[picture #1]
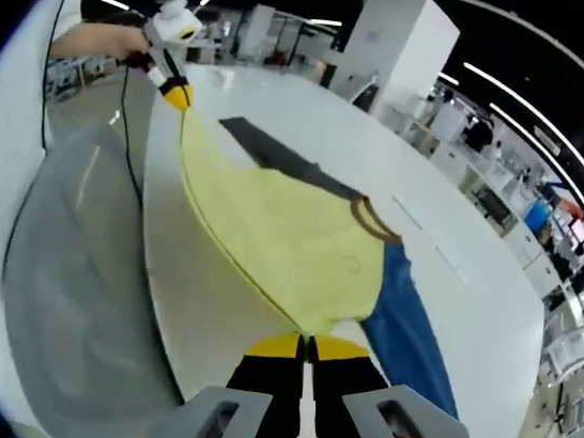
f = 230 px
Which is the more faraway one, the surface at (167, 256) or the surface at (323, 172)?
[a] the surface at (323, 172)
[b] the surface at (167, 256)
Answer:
a
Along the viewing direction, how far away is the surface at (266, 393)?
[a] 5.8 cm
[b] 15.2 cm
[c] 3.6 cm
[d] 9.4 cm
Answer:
a
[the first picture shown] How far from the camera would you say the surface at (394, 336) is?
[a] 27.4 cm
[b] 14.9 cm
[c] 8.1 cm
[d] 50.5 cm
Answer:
a
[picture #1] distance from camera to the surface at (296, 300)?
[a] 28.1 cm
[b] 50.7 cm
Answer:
a
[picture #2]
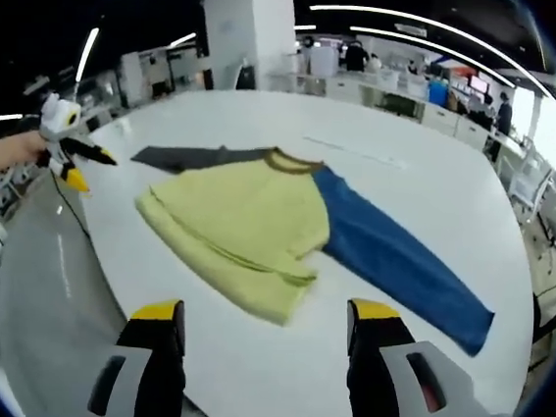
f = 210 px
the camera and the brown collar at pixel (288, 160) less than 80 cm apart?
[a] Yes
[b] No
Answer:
a
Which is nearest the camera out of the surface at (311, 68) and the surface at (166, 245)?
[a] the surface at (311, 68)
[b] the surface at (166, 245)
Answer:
b
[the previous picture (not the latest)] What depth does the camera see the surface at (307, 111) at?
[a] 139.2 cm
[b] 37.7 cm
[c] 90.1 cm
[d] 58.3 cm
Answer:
c
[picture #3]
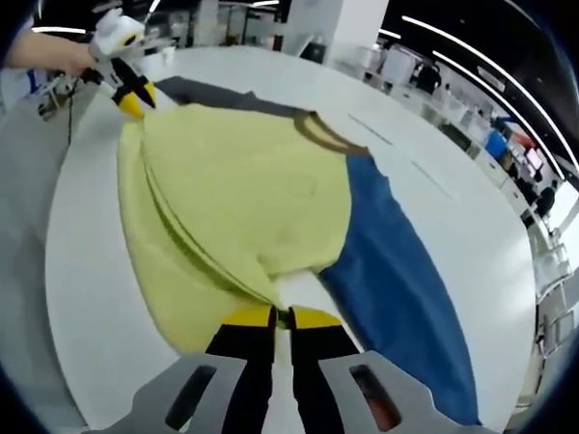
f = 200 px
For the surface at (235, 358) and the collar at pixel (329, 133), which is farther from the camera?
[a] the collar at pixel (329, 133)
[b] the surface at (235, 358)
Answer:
a
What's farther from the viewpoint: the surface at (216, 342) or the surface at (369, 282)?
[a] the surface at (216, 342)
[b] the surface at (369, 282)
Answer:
b
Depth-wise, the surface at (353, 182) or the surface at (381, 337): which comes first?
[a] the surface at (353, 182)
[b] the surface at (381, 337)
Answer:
b
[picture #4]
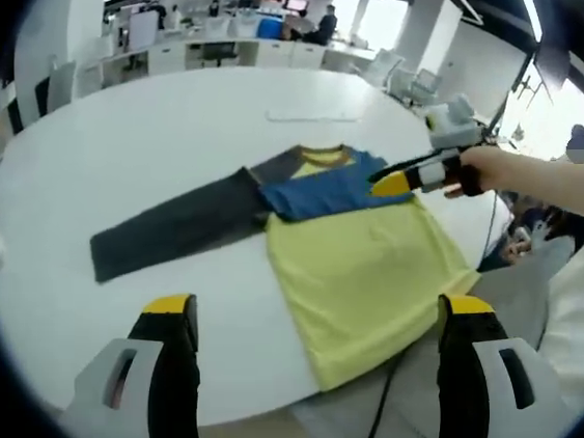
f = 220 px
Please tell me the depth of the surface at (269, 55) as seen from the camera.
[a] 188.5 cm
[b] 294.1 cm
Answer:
a
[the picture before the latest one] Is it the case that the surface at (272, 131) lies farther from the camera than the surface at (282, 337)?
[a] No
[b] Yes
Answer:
b
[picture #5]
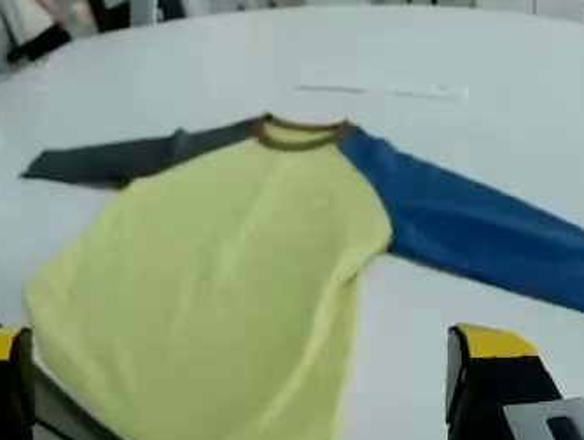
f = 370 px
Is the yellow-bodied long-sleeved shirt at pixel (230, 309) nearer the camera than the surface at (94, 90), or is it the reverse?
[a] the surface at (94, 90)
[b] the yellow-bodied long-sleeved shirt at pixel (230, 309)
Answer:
b
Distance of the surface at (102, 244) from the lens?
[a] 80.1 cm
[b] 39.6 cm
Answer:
b
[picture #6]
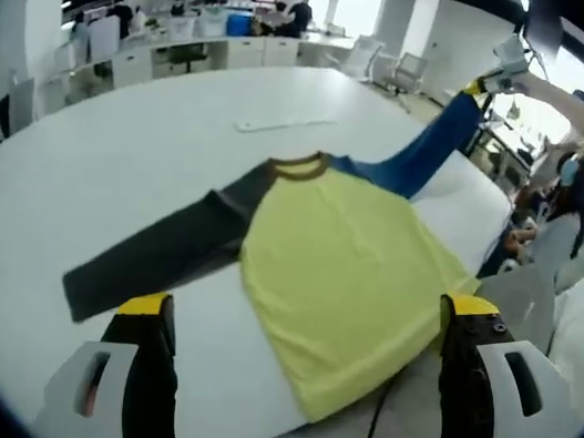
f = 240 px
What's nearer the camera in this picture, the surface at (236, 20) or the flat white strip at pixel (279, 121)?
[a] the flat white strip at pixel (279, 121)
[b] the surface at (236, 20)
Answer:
a
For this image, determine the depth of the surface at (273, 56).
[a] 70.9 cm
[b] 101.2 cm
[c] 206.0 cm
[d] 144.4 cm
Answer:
c
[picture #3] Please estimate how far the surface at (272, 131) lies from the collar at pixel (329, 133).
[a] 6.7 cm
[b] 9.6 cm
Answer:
b
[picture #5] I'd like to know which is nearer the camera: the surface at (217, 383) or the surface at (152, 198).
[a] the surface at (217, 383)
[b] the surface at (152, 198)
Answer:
a
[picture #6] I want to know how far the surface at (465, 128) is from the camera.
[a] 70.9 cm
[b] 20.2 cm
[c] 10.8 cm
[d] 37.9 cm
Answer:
d
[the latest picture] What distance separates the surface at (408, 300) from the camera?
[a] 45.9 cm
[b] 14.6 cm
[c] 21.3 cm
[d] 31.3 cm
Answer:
d
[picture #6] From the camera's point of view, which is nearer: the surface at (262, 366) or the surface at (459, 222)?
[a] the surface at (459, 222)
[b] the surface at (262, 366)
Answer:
b
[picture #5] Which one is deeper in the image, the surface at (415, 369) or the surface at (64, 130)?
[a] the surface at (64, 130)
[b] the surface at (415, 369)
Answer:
a
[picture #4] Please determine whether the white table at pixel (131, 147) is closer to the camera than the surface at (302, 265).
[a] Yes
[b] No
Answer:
b
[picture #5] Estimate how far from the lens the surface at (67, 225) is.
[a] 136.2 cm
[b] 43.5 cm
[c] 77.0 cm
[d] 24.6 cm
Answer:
b
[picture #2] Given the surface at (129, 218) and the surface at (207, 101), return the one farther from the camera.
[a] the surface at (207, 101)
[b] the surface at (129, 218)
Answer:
a
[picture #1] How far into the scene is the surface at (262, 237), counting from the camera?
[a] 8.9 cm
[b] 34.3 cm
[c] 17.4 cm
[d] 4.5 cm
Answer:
b
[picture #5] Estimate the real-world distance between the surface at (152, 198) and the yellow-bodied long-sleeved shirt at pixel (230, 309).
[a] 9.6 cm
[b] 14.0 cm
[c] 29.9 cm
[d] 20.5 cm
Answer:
d
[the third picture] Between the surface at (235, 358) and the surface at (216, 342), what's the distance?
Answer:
1.3 cm
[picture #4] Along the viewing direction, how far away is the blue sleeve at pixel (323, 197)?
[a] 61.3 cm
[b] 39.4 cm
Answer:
b
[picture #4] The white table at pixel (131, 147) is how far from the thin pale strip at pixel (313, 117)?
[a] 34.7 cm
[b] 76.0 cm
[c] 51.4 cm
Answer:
c
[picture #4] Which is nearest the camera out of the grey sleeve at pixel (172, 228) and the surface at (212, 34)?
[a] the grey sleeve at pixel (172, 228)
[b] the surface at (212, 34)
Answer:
a
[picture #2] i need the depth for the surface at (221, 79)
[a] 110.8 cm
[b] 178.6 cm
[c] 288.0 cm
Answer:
c
